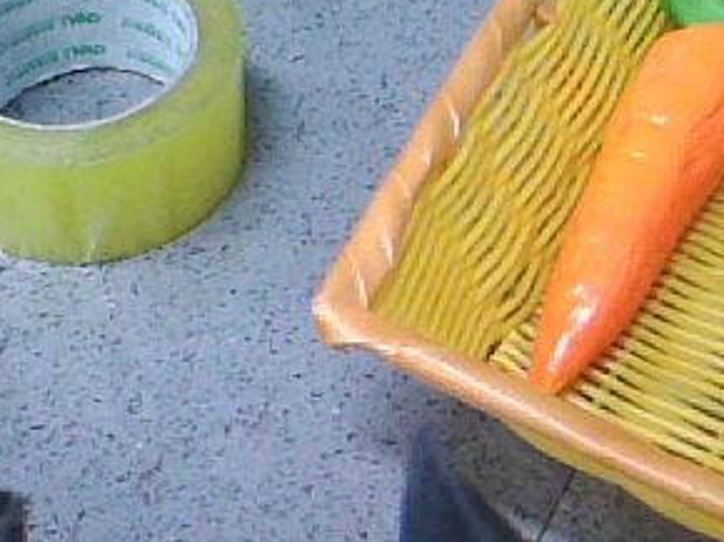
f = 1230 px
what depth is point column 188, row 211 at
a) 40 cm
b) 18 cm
a) 40 cm
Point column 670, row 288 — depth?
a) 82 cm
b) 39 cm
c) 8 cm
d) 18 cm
b) 39 cm
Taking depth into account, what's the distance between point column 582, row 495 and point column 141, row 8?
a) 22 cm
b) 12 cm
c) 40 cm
a) 22 cm
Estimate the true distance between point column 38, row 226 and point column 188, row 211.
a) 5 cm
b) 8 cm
a) 5 cm
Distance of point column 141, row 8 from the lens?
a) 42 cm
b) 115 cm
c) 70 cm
a) 42 cm
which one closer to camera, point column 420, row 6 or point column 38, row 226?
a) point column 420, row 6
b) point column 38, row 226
b) point column 38, row 226
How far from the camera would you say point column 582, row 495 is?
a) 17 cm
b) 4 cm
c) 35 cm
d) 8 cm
c) 35 cm
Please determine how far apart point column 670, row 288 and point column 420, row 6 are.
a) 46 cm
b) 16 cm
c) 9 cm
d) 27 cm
b) 16 cm
